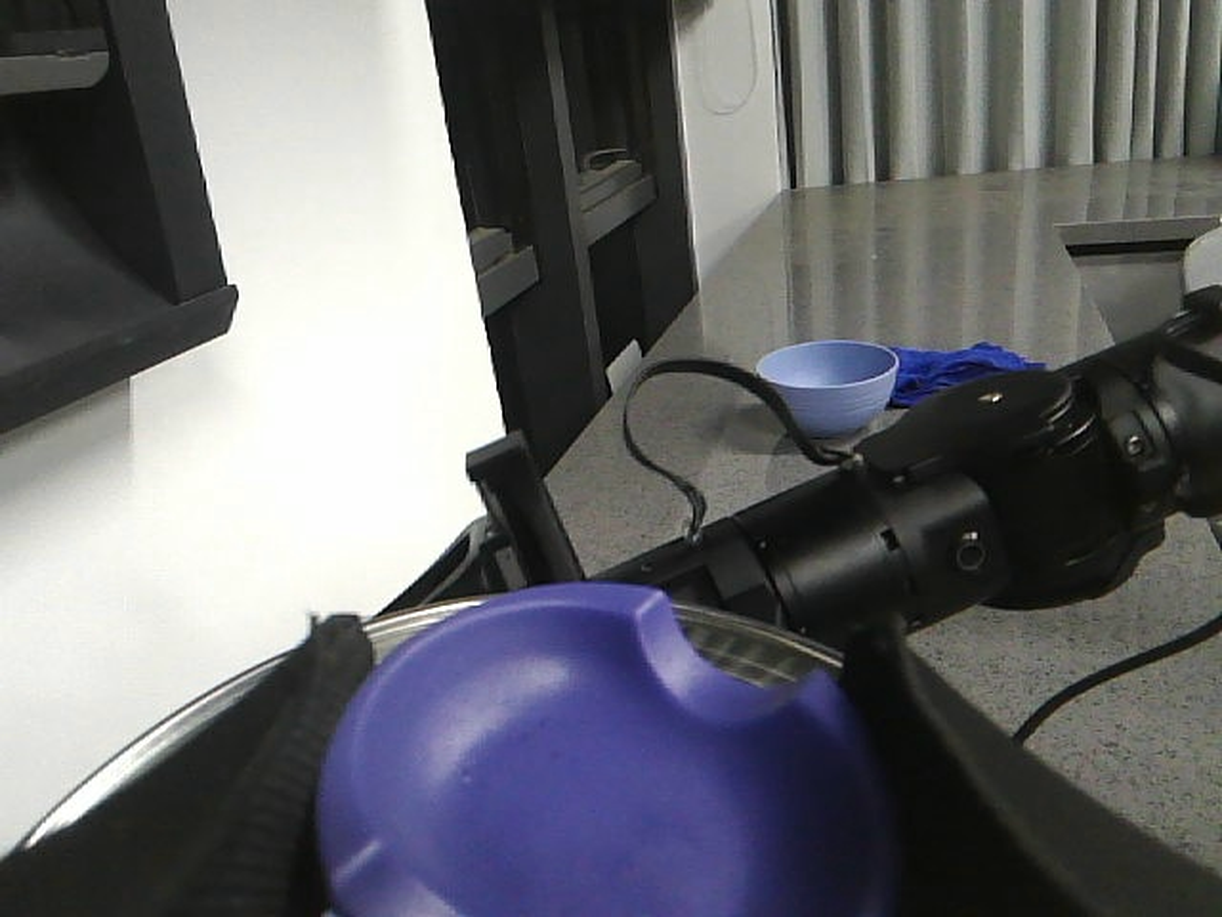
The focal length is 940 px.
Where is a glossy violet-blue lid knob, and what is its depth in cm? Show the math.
Pixel: (604, 763)
Opposite edges: (329, 750), (867, 750)
Span in pixels = 867 - 329 = 538 px
Physical span ≈ 4.9 cm
Distance from the camera = focal length * physical span / span in pixels = 940 * 4.9 / 538 = 8.6 cm
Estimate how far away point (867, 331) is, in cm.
127.6
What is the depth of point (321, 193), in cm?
60.8
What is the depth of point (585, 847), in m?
0.084
